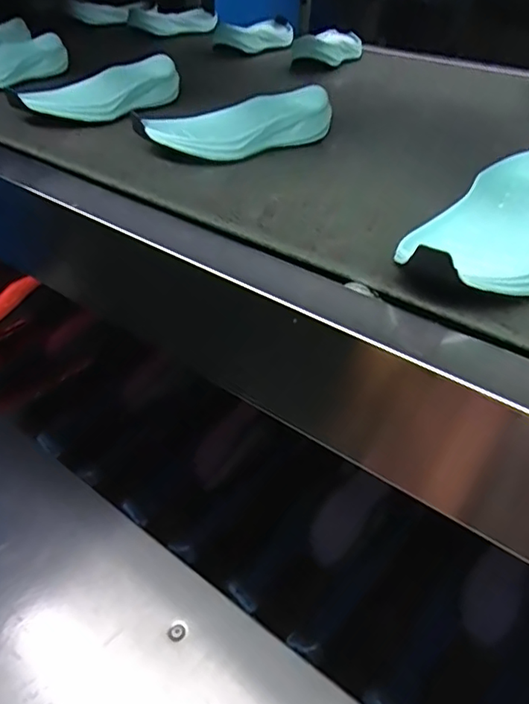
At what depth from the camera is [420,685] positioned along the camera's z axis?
2.025 feet

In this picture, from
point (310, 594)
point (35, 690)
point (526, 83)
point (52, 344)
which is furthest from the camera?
point (52, 344)

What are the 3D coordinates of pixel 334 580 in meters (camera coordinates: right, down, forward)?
(0.085, 0.279, 0.691)

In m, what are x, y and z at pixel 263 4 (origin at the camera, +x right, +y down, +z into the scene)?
(-0.003, -0.792, 1.287)

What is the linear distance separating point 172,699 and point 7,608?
0.20m

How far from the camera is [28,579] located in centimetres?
63.6

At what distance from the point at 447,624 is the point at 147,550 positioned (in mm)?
357

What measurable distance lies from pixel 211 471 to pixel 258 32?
2.347 ft

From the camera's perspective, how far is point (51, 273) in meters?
1.13

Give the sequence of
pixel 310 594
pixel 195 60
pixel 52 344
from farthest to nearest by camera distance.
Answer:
pixel 52 344 > pixel 195 60 > pixel 310 594

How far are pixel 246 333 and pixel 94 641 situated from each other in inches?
14.32

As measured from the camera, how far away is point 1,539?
0.69 m

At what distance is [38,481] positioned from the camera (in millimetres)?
807

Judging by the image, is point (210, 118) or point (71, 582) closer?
point (210, 118)

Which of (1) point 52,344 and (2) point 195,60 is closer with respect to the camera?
(2) point 195,60

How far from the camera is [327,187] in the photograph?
48.5 centimetres

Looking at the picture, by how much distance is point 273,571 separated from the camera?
2.299 feet

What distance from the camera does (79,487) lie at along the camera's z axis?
80.2cm

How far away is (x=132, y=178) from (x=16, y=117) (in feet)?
0.68

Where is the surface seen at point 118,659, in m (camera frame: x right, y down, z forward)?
(-0.148, 0.311, 0.571)

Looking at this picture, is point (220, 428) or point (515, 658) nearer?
point (515, 658)

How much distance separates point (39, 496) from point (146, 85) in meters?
0.55

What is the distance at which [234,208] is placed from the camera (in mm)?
444
